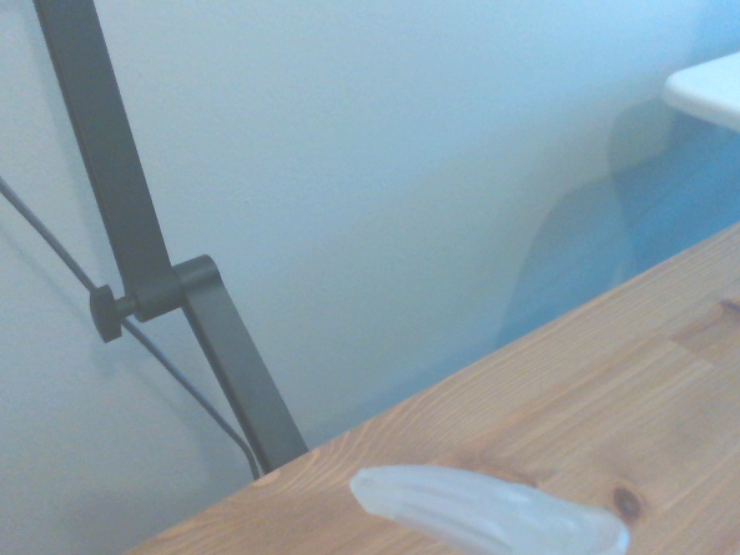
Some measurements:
<question>The spot at pixel x=346, y=16: more than 9 in from the lens or not? True or false?</question>
<answer>True</answer>
<question>Work out how far the spot at pixel x=56, y=435 is from the camera's viewpoint. [inches] No need to be exact.</question>
<answer>Approximately 23 in</answer>
<question>The spot at pixel x=620, y=15 and the blurred pale nozzle at x=488, y=521: which one is nearer to the camera?</question>
<answer>The blurred pale nozzle at x=488, y=521</answer>
